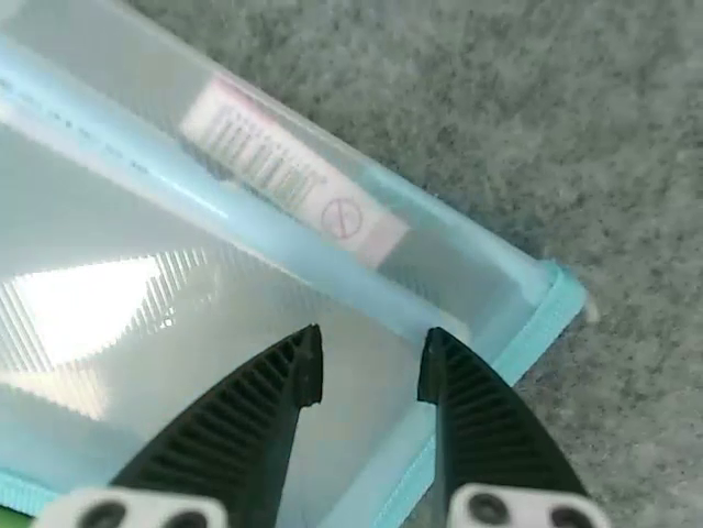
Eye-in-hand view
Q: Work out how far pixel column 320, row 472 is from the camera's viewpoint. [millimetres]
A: 144mm
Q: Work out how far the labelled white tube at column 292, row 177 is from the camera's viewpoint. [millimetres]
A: 126mm
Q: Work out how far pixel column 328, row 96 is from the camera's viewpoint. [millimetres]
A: 118mm
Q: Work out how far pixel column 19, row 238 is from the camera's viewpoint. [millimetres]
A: 124mm
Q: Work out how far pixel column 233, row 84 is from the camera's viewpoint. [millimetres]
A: 117mm
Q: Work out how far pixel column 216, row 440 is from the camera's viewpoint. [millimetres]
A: 90mm
